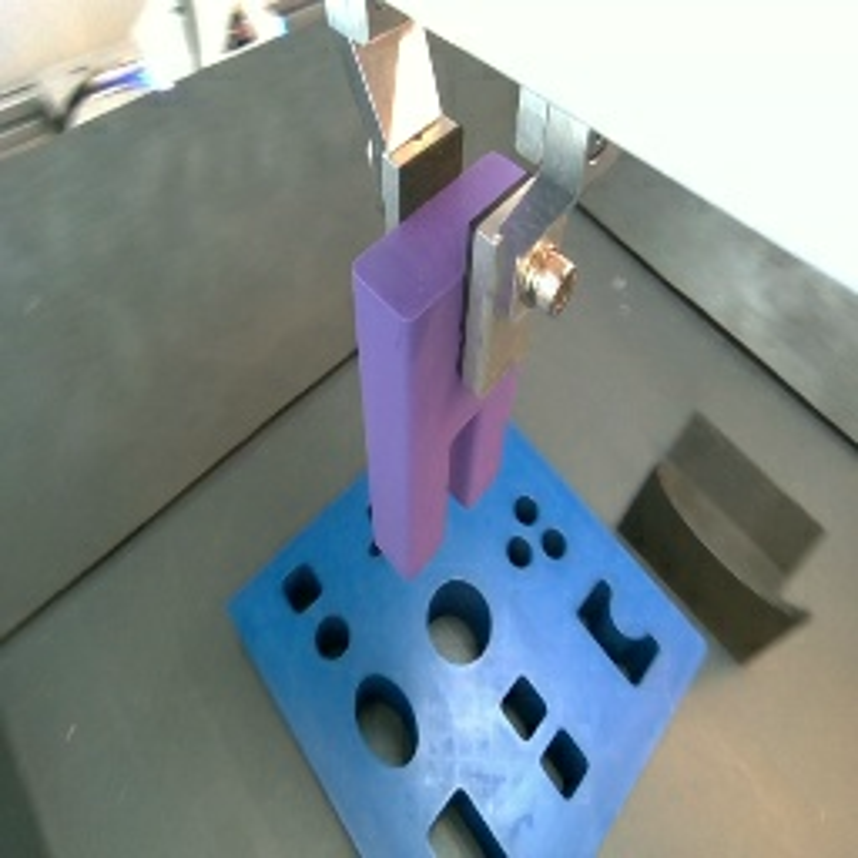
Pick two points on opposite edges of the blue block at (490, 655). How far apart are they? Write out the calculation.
Real size ≈ 22.8 cm
Opposite edges: (330, 795), (618, 544)
Size in pixels = √((618 - 330)² + (795 - 544)²) = 382 px
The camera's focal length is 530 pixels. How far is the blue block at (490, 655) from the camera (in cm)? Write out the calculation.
Depth = focal length · real size / size in pixels = 530 · 22.8 / 382 = 31.6 cm
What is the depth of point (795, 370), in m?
0.51
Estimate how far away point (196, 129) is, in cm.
41.7
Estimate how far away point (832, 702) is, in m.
0.39
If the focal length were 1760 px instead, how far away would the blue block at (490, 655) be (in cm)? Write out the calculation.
Depth = focal length · real size / size in pixels = 1760 · 22.8 / 382 = 105.0 cm
